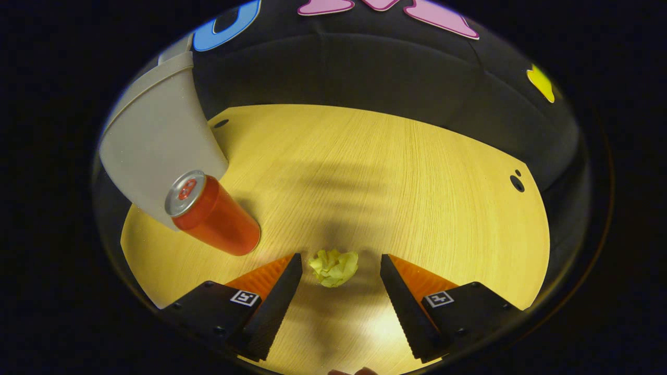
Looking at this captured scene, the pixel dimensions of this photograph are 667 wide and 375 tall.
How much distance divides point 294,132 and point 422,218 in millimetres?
296

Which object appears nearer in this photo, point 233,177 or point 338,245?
point 338,245

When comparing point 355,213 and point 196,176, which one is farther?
point 355,213

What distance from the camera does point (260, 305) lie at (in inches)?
2.44

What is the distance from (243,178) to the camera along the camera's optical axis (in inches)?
9.67

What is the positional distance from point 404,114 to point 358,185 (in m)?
0.274

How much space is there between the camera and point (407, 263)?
0.395 feet

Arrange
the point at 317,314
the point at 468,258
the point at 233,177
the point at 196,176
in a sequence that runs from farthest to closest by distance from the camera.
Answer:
the point at 233,177
the point at 468,258
the point at 317,314
the point at 196,176

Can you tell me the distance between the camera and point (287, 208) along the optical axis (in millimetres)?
209

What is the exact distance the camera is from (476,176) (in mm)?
234

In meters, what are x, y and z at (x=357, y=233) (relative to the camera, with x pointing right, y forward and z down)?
(0.024, 0.186, 0.053)

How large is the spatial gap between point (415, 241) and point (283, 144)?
0.931 feet

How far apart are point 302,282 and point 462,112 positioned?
472 millimetres

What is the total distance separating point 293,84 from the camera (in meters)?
0.343

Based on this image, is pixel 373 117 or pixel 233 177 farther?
pixel 373 117

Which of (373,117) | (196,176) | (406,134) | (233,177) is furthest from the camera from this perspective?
(373,117)

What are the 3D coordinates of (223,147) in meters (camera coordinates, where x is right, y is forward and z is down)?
(-0.259, 0.308, -0.116)

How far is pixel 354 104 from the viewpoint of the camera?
36.7 centimetres

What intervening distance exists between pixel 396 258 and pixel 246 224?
153 millimetres

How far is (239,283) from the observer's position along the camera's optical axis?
83 millimetres

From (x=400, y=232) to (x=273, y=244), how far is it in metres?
0.152

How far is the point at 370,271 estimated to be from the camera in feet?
0.516

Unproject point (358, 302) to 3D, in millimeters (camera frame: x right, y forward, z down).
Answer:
(22, 135, 129)
